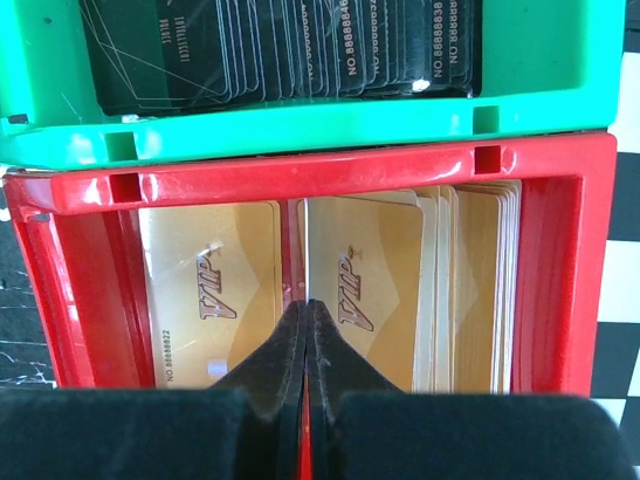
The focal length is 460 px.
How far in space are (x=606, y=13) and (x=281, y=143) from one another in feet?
0.278

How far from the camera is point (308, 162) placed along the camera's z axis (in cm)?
11.2

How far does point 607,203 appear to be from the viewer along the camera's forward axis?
4.78 inches

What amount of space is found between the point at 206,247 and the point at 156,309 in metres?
0.036

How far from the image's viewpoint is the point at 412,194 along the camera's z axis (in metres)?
0.167

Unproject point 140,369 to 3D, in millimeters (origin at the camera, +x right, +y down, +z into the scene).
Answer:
(-76, 55, 192)

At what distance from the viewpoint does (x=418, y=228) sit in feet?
0.556

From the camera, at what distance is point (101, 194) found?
4.30 inches

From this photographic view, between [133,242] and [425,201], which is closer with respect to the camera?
[425,201]

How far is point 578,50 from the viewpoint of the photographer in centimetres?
11.6

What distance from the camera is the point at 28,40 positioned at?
0.444 ft

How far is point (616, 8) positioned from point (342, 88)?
3.26 inches

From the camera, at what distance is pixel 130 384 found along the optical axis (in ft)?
0.598

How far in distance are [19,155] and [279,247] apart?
0.312 feet

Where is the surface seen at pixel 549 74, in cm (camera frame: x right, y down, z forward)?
(6.4, -4.6, 12.8)

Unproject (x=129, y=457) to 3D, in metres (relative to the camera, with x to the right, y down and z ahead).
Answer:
(-0.013, 0.015, 0.030)

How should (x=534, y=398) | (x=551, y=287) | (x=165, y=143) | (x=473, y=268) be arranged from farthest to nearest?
(x=473, y=268)
(x=551, y=287)
(x=165, y=143)
(x=534, y=398)

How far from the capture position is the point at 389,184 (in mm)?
115

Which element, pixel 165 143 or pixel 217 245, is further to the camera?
pixel 217 245

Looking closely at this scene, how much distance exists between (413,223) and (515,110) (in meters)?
0.062

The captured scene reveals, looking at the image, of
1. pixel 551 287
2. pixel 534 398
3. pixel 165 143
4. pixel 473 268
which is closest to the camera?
pixel 534 398
